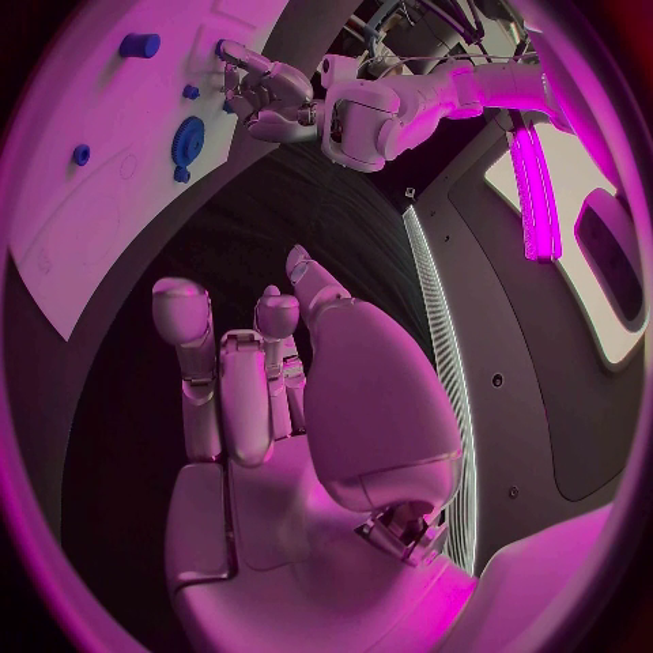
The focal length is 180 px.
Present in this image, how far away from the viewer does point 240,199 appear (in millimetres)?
828

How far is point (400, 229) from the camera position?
2296 millimetres

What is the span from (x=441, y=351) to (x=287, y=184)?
1582 millimetres

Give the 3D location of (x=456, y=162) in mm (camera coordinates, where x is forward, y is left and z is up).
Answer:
(1891, -2040, 1980)

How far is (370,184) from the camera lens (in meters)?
2.426

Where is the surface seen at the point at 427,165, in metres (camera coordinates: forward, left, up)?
(2.216, -1.710, 2.069)

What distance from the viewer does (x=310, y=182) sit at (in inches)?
52.23

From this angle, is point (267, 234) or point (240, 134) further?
point (267, 234)

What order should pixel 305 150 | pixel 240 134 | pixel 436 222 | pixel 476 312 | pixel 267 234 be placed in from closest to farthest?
pixel 240 134
pixel 267 234
pixel 476 312
pixel 305 150
pixel 436 222

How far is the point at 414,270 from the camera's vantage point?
192.1cm

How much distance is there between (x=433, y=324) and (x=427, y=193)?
79.94 inches

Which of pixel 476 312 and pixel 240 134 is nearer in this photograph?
pixel 240 134

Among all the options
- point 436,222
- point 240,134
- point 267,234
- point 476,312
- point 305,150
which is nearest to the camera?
point 240,134

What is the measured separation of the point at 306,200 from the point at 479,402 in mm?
1645

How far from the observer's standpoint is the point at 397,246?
1884 millimetres

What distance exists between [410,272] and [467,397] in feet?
3.822

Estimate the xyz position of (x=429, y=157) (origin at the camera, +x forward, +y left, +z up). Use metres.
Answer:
(2.120, -1.699, 2.133)

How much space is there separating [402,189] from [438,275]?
1.731 metres

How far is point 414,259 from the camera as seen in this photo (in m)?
2.101

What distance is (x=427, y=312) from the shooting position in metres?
1.617

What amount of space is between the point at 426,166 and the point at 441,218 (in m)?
0.998

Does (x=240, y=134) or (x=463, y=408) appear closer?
(x=240, y=134)

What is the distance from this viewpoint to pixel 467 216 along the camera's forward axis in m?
1.519
